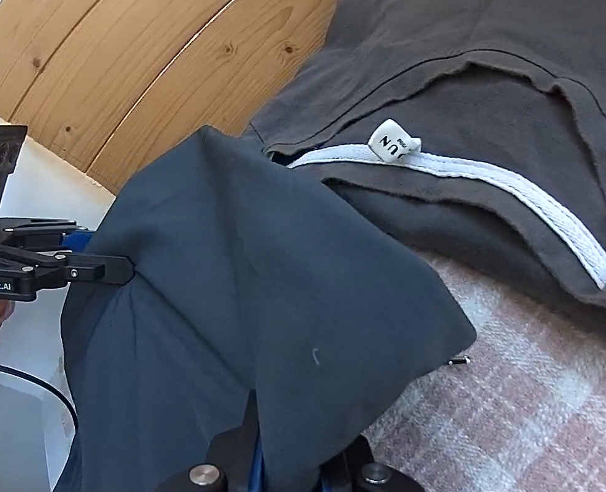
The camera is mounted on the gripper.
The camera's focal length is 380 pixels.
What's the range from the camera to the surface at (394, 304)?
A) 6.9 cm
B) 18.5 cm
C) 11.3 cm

C) 11.3 cm

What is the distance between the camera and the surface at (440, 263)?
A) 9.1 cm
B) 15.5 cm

B) 15.5 cm

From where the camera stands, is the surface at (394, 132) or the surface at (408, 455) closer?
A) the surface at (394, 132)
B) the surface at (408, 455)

B) the surface at (408, 455)

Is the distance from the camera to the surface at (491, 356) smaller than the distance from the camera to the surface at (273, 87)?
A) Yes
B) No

A) Yes

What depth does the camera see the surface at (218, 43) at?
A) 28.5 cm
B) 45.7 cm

A) 28.5 cm

